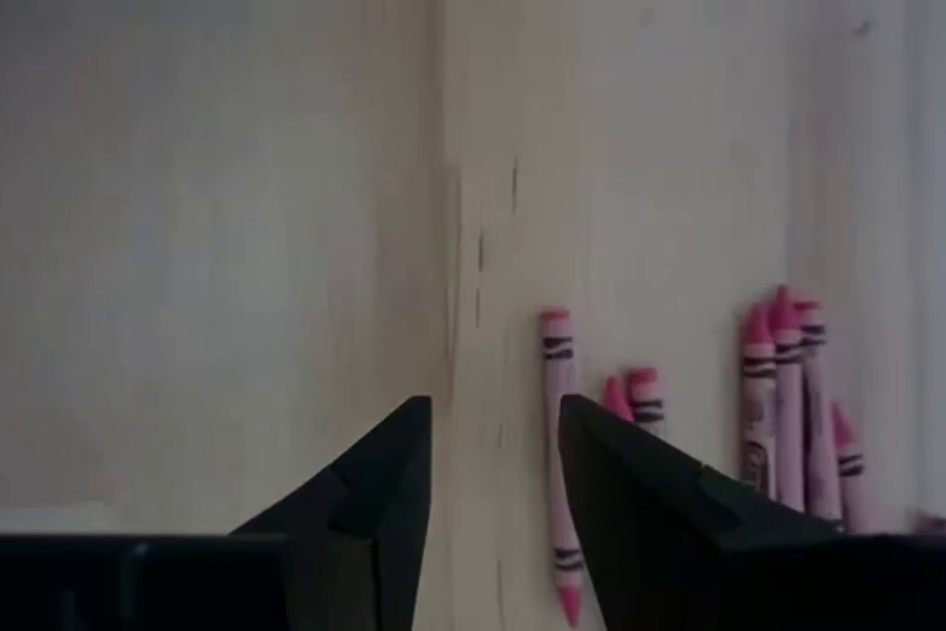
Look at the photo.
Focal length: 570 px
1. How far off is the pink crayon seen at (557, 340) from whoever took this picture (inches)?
7 inches
